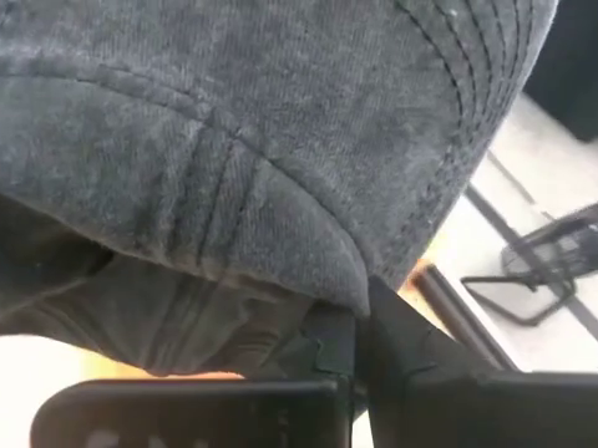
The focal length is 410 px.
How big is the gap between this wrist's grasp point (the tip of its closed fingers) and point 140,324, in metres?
0.067

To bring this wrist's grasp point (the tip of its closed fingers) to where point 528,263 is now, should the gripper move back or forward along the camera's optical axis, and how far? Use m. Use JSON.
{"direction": "forward", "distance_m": 1.115}

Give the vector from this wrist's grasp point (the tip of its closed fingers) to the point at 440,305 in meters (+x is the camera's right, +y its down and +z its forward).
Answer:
(0.101, 0.048, 0.218)

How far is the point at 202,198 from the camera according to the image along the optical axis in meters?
0.088

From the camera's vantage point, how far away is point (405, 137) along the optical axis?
0.105 m

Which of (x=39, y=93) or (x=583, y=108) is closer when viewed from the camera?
(x=39, y=93)

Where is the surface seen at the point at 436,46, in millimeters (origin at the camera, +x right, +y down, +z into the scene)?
(35, -45, 101)

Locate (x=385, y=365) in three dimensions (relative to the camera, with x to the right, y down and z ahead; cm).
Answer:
(1.6, 2.6, 7.2)

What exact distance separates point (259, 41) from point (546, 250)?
4.401ft

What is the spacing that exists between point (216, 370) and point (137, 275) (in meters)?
0.039

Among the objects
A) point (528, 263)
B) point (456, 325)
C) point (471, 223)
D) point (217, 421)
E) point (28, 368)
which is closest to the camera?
point (217, 421)

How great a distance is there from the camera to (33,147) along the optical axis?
87 mm

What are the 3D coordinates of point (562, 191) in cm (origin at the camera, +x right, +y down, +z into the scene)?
(110.3, -13.8, 163.9)

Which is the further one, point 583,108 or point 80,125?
point 583,108

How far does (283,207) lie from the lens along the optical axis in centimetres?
9.0

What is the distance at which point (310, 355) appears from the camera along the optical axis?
64mm

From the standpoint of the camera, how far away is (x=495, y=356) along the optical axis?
0.989ft

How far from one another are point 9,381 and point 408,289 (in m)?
0.294

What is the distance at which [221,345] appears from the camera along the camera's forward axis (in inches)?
4.95

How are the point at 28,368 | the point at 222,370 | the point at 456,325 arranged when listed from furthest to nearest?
1. the point at 456,325
2. the point at 28,368
3. the point at 222,370

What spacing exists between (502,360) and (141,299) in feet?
0.919

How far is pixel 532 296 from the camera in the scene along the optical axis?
1.350 m

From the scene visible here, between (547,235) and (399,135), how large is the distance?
1348 millimetres

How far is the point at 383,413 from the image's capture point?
0.075 meters

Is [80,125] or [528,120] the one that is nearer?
[80,125]

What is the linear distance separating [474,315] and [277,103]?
0.286 metres

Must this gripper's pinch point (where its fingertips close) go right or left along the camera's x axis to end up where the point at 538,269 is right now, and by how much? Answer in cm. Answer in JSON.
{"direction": "right", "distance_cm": 71.0}
